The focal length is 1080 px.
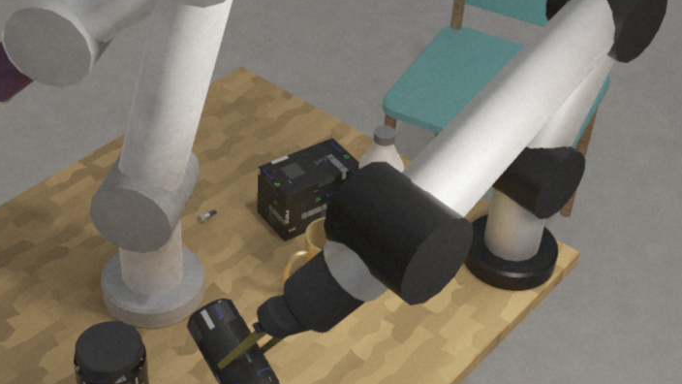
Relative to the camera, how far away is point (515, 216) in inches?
58.59

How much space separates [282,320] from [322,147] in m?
0.54

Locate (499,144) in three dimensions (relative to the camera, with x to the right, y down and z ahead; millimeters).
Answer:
(171, -52, 1170)

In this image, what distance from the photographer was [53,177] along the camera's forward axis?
5.493ft

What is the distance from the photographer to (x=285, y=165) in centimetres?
158.7

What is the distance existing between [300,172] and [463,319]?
1.039 feet

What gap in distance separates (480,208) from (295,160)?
303 millimetres

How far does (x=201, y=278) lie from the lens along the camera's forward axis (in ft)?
4.86

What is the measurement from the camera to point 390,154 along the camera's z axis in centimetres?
149.5

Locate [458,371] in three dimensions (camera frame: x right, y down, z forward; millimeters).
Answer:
(155, 236, 1427)

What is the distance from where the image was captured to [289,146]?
176.6cm

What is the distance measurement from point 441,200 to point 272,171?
51.5 cm

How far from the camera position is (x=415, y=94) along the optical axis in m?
2.49

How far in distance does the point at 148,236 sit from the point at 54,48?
0.27 metres

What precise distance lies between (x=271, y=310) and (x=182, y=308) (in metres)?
0.35

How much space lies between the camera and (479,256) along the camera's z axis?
154.4cm

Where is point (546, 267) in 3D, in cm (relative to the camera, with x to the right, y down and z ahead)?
(29.2, 10.6, 153.7)

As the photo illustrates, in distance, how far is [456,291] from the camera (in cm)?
153.8
